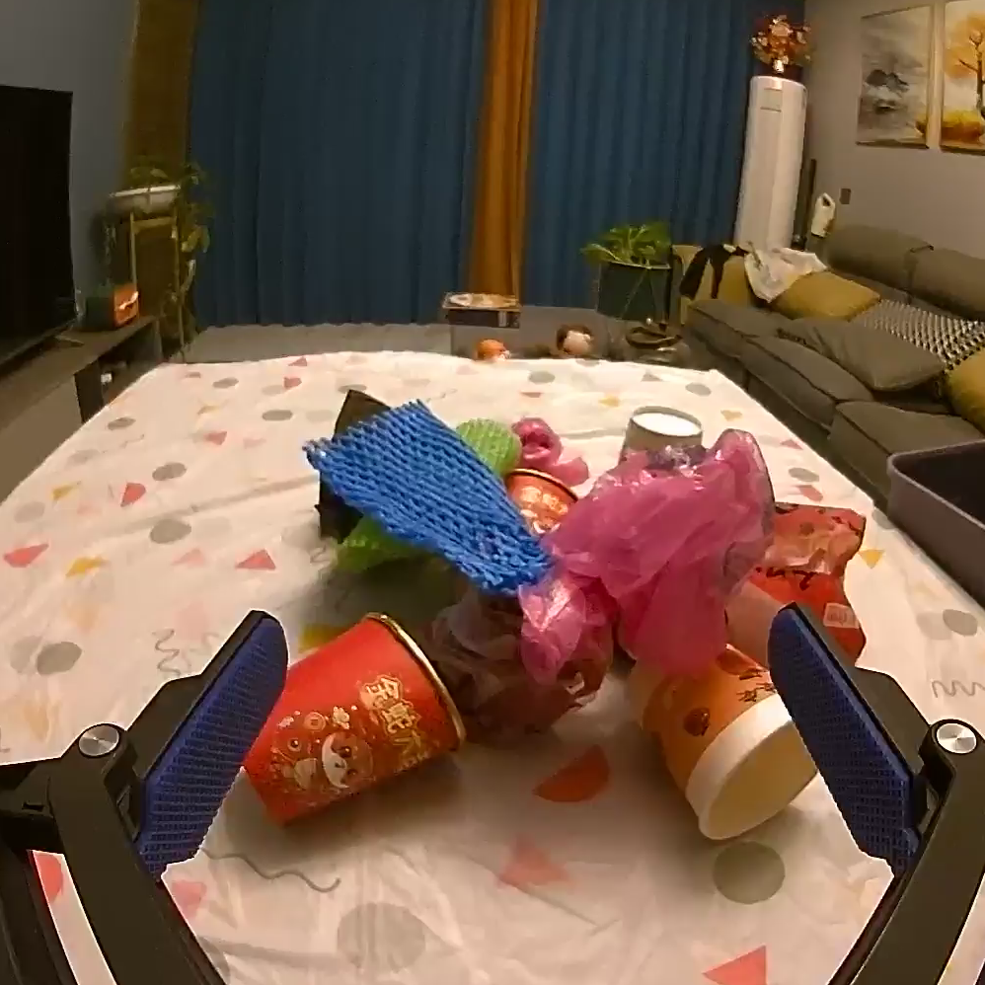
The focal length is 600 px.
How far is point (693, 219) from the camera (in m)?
3.346
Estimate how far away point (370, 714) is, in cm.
20.1
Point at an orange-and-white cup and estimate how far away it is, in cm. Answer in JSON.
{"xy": [729, 741], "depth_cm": 19.6}
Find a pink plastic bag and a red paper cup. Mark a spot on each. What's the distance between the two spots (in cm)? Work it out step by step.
Pink plastic bag: at (652, 554), depth ≈ 21.8 cm
Red paper cup: at (362, 710), depth ≈ 20.1 cm
Difference in the image plane ≈ 12.1 cm
Depth difference = 21.8 - 20.1 = 1.7 cm
Total distance = √(difference in the image plane² + depth difference²) = √(12.1² + 1.7²) = 12.2 cm
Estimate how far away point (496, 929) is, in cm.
16.9
